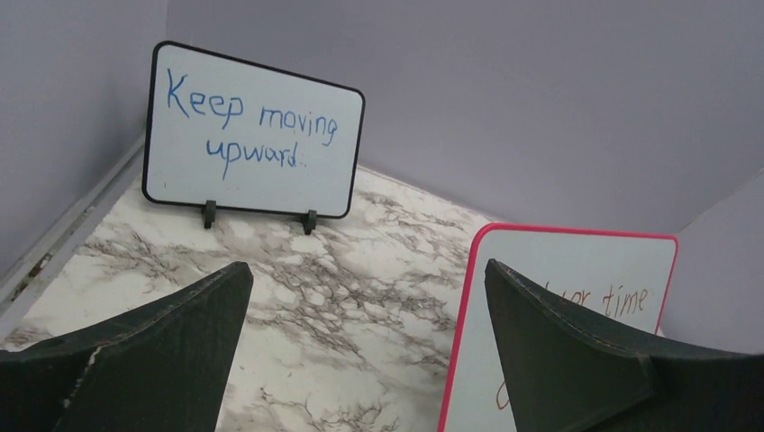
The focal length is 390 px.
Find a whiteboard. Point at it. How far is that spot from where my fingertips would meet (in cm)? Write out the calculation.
Where the fingertips would meet: pixel (366, 269), depth ≈ 14.9 cm
Whiteboard: pixel (253, 128), depth ≈ 55.3 cm
Ahead = object depth - fingertip depth = 55.3 - 14.9 = 40.4 cm
Right of the fingertips ≈ -18.1 cm
Down from the fingertips ≈ -15.0 cm
Total distance = √(ahead² + right² + down²) = √(40.4² + (-18.1)² + (-15.0)²) = 46.7 cm
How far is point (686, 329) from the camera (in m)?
0.881
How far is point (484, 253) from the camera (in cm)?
37.4
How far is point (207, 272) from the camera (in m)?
0.503
